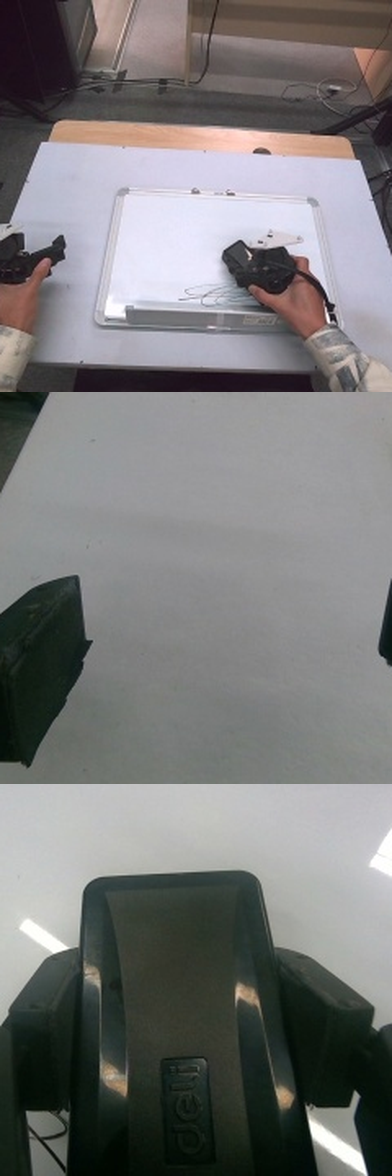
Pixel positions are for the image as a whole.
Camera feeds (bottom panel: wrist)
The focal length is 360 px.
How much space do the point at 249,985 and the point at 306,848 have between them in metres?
0.09

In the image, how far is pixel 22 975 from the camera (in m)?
0.11

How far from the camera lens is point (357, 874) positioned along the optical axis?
144 millimetres

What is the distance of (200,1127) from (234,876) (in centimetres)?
6.4

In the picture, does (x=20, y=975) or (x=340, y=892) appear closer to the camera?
(x=20, y=975)

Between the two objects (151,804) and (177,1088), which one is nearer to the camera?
(177,1088)

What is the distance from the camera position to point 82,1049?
7.7 centimetres

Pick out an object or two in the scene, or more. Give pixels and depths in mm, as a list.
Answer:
- eraser [172,931]: 89 mm

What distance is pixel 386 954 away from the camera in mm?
130

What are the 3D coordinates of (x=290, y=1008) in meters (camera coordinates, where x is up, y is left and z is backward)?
(-0.007, -0.022, -0.087)

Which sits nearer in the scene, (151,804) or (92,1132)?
(92,1132)

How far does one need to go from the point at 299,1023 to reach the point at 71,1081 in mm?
53

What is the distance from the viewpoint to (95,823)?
0.14 m

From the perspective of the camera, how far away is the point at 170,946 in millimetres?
87

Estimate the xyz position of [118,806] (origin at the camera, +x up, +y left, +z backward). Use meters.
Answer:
(0.074, 0.033, -0.148)

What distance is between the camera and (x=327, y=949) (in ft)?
0.42

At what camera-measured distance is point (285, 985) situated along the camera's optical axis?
0.09m
